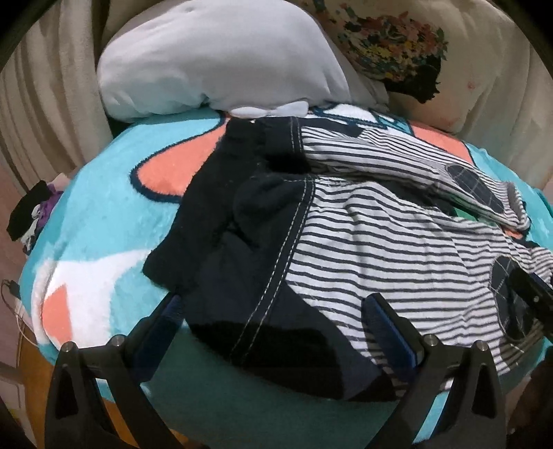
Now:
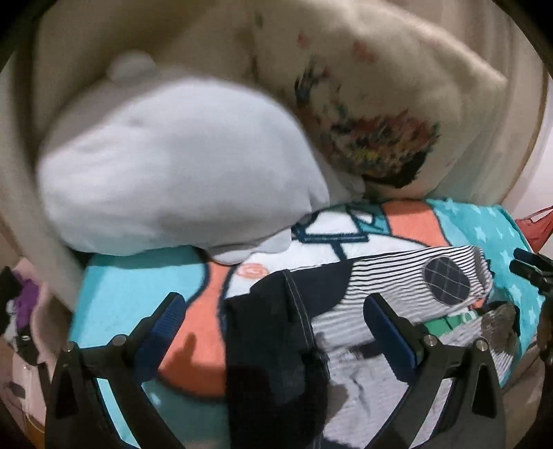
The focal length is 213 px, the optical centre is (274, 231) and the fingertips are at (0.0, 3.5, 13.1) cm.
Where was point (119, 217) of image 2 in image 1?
[161, 63]
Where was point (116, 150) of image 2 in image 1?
[170, 23]
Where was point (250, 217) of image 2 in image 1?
[267, 66]
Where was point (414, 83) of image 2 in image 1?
out of view
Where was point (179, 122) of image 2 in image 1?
[220, 7]
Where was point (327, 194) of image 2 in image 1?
[345, 81]
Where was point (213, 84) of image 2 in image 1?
out of view
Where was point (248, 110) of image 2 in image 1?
[274, 5]
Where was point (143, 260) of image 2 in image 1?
[171, 117]
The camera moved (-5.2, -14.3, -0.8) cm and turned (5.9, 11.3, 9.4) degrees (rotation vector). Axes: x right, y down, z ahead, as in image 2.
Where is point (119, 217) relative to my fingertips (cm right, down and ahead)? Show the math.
Match in image 1: (161, 63)
Lens distortion: too large to triangulate
Depth by eye ~ 15.8 cm
Right of the camera ~ -14.3 cm
Down from the camera ~ -1.3 cm
From the fingertips = (right, down, depth) - fingertips = (-14.3, -1.3, 15.8) - (0.0, 3.5, 13.1) = (-14.3, -4.8, 2.7) cm
Between the fingers? no
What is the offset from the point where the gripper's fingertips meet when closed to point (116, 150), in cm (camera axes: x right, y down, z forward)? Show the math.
Match in image 1: (170, 23)
Lens distortion: too large to triangulate
Depth by eye ~ 13.7 cm
Right of the camera ~ -13.7 cm
Down from the camera ~ -7.1 cm
From the fingertips = (right, down, depth) - fingertips = (-13.7, -7.1, 13.7) - (0.0, 3.5, 13.1) = (-13.7, -10.6, 0.6) cm
Between the fingers? no
